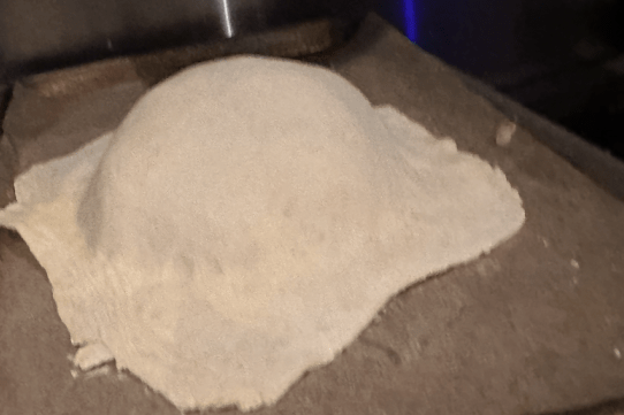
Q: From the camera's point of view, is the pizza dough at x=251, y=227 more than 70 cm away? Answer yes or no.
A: no
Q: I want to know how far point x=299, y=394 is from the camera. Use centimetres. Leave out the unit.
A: 39.7
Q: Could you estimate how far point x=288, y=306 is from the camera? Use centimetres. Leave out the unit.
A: 43.5
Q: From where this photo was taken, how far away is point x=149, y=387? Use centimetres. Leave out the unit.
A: 41.0
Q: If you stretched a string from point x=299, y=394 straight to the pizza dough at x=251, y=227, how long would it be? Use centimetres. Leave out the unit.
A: 10.3
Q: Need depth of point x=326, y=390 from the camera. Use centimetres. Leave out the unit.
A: 39.8
